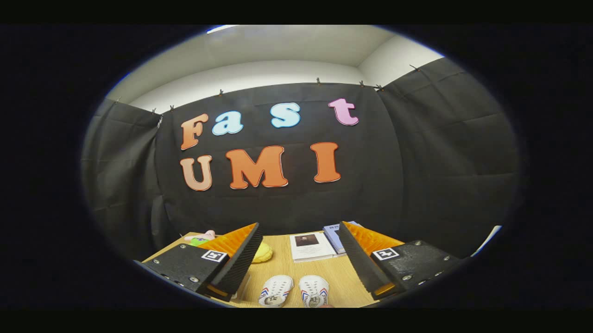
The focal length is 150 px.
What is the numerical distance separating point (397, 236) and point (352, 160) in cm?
77.2

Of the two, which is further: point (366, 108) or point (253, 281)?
point (366, 108)

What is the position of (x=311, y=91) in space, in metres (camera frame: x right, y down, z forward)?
(0.073, -0.590, 0.837)

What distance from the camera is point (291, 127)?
0.831m

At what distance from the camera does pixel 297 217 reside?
2.763 ft

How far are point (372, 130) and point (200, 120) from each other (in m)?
1.123

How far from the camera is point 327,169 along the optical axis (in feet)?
2.784

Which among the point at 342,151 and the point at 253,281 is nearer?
the point at 253,281

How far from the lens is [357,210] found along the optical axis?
2.852 ft

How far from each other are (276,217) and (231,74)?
1241 millimetres

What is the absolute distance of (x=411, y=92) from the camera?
61.7 cm

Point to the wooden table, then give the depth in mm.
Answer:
(282, 270), 471 mm

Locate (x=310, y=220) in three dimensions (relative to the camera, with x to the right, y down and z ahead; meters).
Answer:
(0.059, 0.322, 0.848)

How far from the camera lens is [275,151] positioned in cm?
82.4

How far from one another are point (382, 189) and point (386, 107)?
66.2 centimetres

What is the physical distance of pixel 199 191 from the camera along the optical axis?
2.629 feet

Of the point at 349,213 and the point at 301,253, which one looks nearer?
the point at 301,253

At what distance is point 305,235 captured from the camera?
2.429 feet
